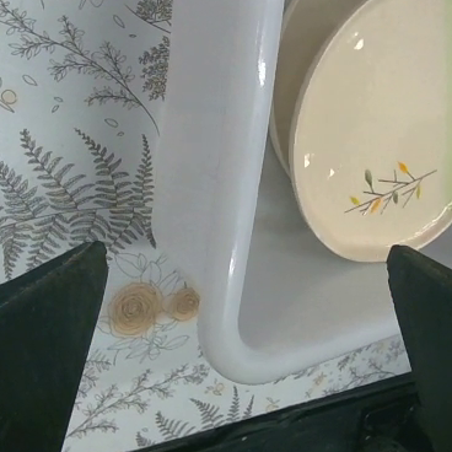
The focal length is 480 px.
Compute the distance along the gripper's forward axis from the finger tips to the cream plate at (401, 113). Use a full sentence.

Only counting the approach direction, the cream plate at (401, 113) is forward of the fingertip plane by 19 cm.

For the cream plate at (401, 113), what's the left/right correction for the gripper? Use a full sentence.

The horizontal offset in the image from the tool tip to the cream plate at (401, 113) is 11 cm right.

